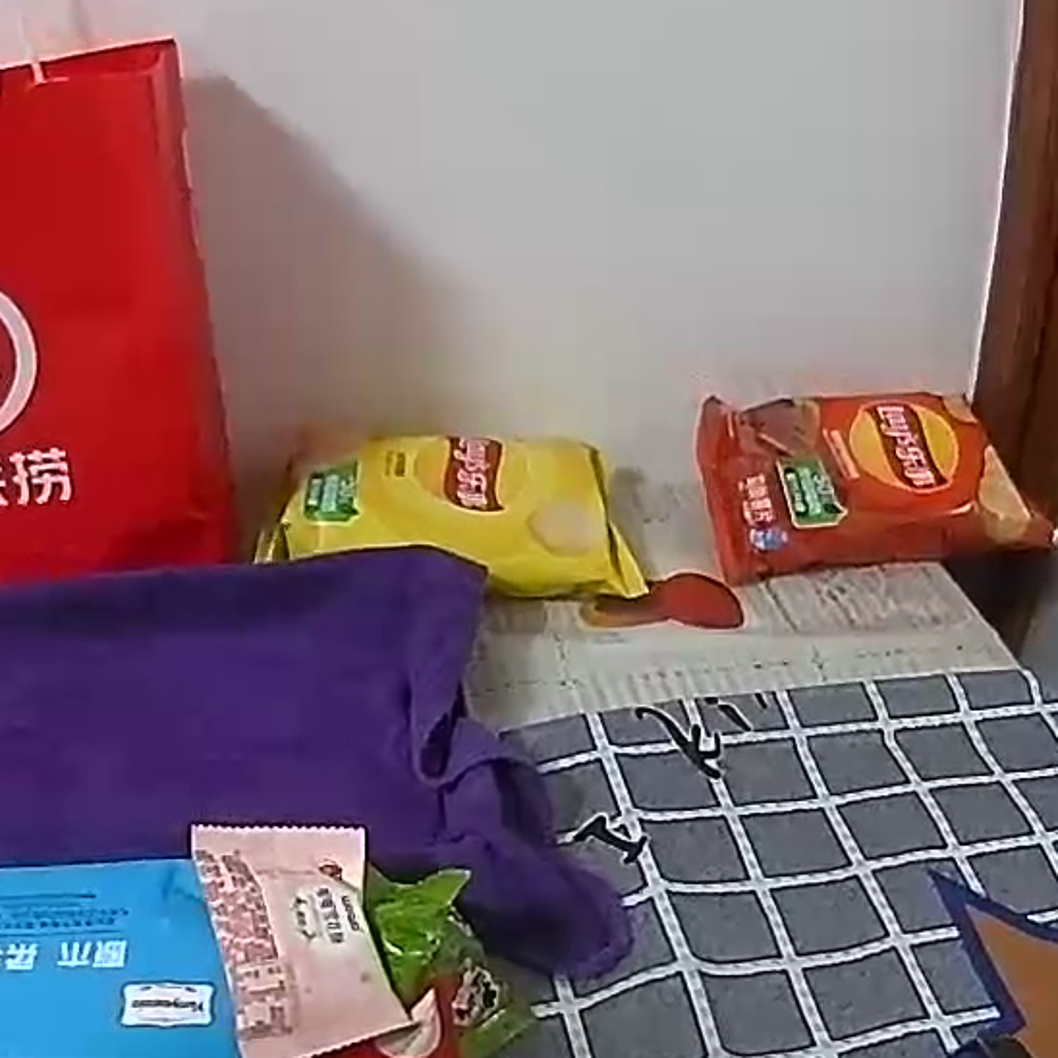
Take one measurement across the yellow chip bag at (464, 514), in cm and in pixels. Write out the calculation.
True size ≈ 16.3 cm
Edge pixels: (284, 507), (610, 521)
Size in the image = √((610 - 284)² + (521 - 507)²) = 326 px
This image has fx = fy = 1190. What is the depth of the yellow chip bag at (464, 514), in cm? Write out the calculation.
Depth = focal length × true size / size in the image = 1190 × 16.3 / 326 = 59.5 cm
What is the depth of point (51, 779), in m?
0.487
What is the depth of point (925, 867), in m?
0.434
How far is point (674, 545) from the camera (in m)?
0.636
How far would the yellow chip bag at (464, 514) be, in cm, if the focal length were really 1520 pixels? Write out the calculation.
Depth = focal length × true size / size in the image = 1520 × 16.3 / 326 = 76.0 cm
